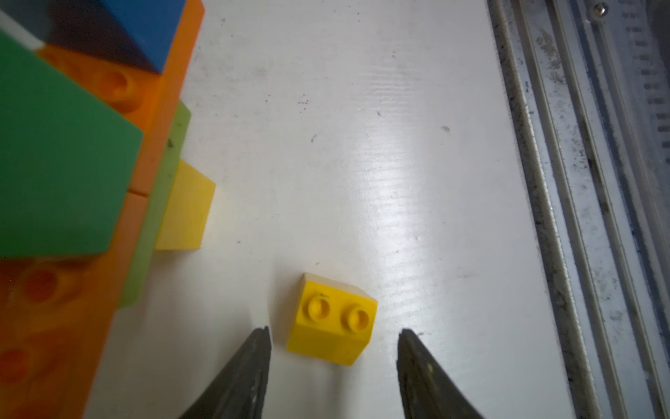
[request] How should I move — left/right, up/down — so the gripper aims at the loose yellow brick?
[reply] 0.1 centimeters left / 0.9 centimeters up
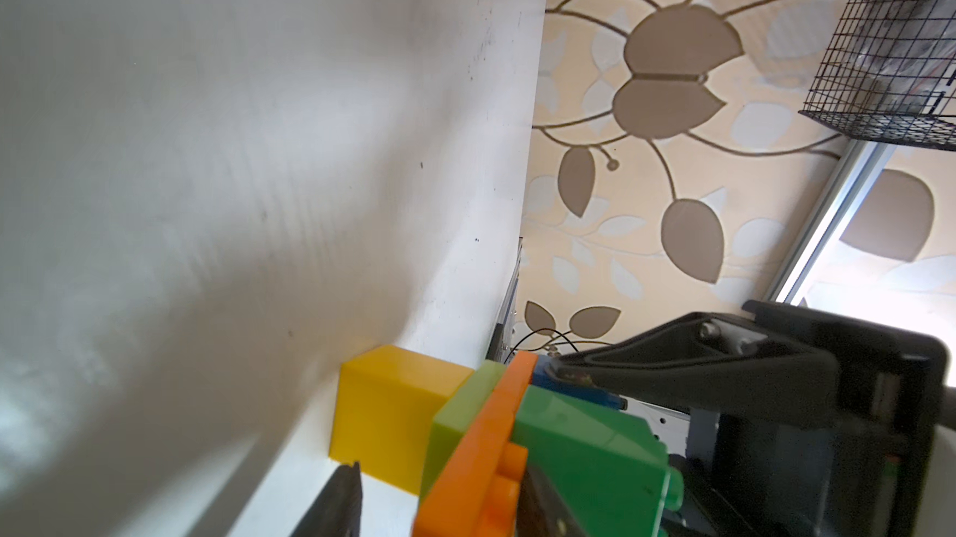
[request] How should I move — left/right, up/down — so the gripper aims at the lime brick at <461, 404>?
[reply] 0.6 centimeters right / 0.7 centimeters up
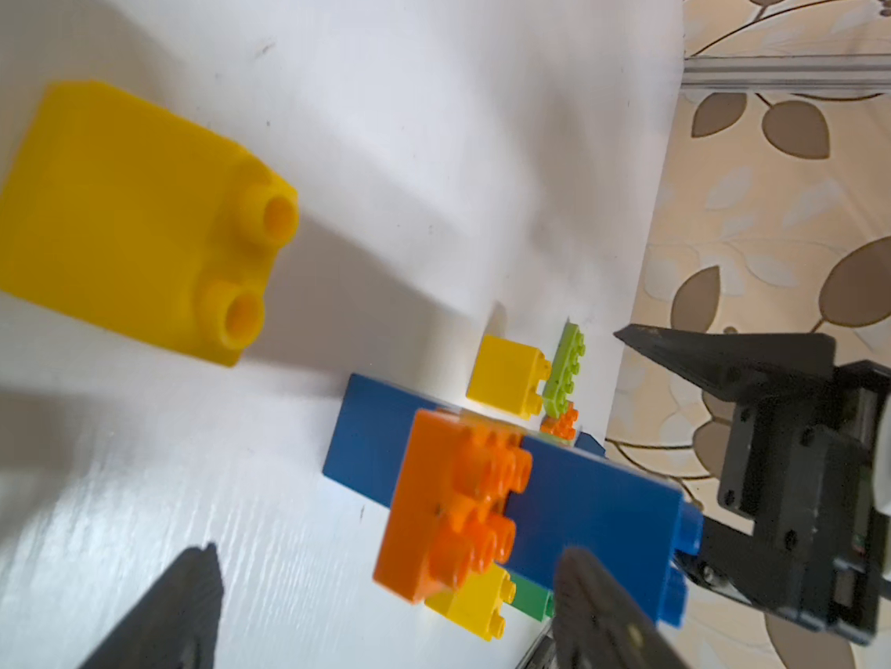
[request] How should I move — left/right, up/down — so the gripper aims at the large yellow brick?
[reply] 3.7 centimeters left / 5.9 centimeters up
